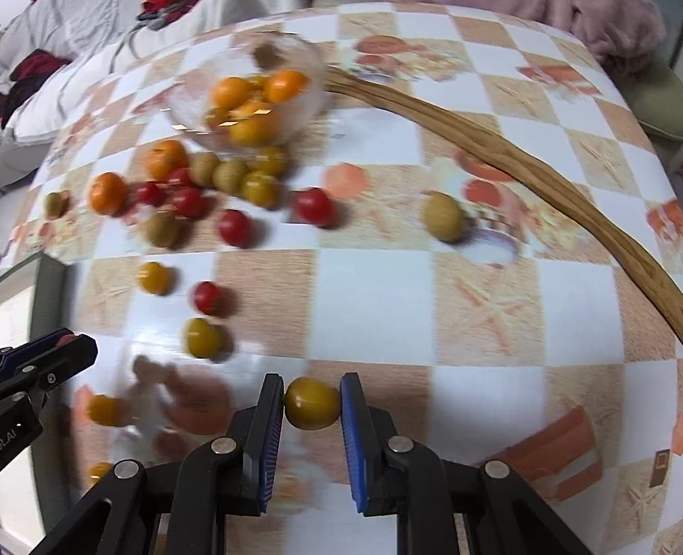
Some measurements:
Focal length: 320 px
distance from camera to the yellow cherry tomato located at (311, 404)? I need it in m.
0.106 metres

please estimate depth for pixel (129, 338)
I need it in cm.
18.4 centimetres

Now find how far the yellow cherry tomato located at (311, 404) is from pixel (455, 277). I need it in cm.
10.9 centimetres

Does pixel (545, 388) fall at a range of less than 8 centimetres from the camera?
no

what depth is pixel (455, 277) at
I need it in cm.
17.2 centimetres

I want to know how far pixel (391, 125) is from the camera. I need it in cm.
22.0 centimetres

